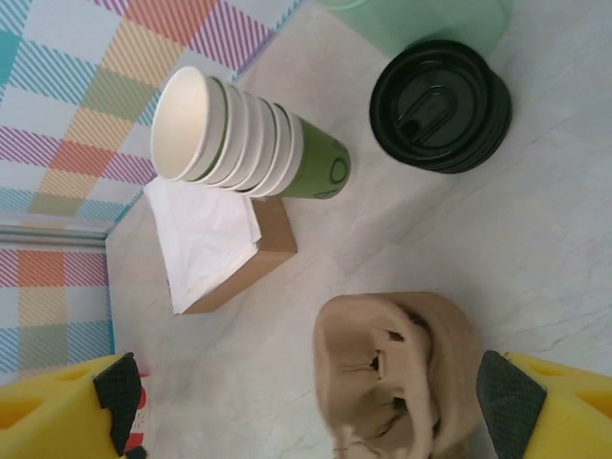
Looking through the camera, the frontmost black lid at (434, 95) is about 289 millimetres away.
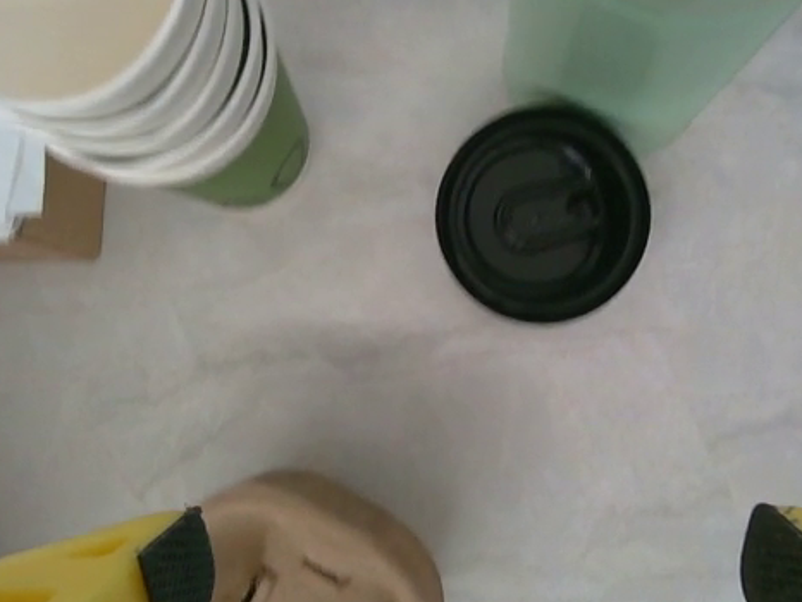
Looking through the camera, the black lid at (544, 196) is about 294 millimetres away.
